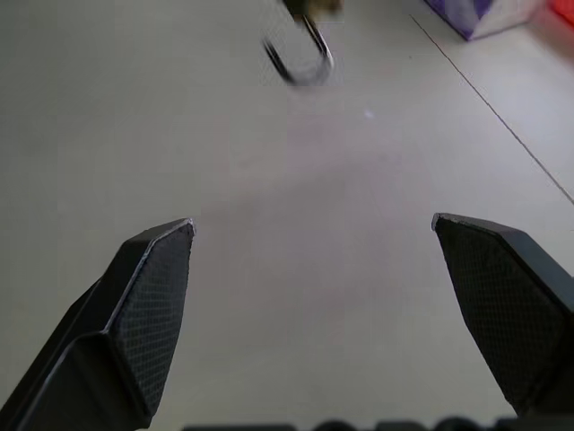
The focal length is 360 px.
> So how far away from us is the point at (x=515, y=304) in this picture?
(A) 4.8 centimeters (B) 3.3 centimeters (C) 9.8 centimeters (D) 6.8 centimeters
(D)
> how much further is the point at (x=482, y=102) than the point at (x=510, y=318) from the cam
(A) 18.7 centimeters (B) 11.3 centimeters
(A)
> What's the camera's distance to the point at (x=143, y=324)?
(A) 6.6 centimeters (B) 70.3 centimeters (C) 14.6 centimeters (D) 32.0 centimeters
(A)
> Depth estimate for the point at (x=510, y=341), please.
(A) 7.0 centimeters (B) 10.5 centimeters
(A)
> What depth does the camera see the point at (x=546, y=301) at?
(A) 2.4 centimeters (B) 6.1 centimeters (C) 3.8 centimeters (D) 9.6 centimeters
(B)
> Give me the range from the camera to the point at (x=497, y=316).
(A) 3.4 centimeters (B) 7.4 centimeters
(B)
